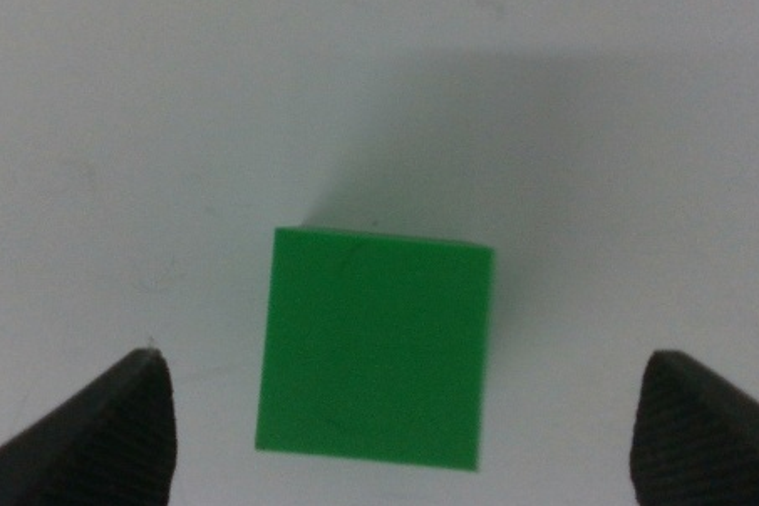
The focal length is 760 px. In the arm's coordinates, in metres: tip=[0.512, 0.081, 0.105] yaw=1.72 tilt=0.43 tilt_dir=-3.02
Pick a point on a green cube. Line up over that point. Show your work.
Green cube: at (374, 347)
Spot straight below the gripper: (386, 380)
Error right in the image ≈ -0.003 m
Error up in the image ≈ 0.008 m
Image right, in the arm's axes = (cos(yaw), sin(yaw)) = (cos(1.72), sin(1.72)) = (-0.149, 0.989)
Image up, in the arm's axes = (-sin(yaw), cos(yaw)) = (-0.989, -0.149)
Move = error right × image right + error up × image up = -0.003 × (-0.149, 0.989) + 0.008 × (-0.989, -0.149) = (-0.007, -0.004) m
Target = tip + move = (0.512, 0.081) + (-0.007, -0.004) = (0.505, 0.077) m
Distance to move = √((-0.007)² + (-0.004)²) = 0.008 m
Lined up to begin with (within 0.02 m)? 0.008 < 0.02, so yes
